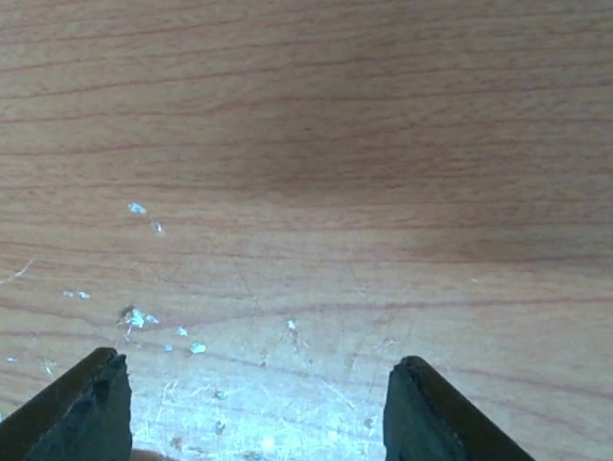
How far is the surface at <545, 282> from where the picture was taken? (Unit: mm) 121
What's the z-distance of the surface at <10, 92> from the camera? (Unit: mm) 129
What's the as-the-crow-flies distance from the surface at <80, 345> to the surface at <224, 290>? (Unit: mm) 43
From where this photo was taken, how far away is the surface at <80, 345>? (Unit: mm) 143
what depth is the surface at <224, 290> at
(Unit: mm) 133
which is deeper the surface at <13, 133> or the surface at <577, 96> surface at <13, 133>
Can you tell how far the surface at <38, 117> is from the camera? (Unit: mm) 130
Please estimate how far the surface at <38, 117> lies from the surface at <10, 92>. (Unit: mm) 9
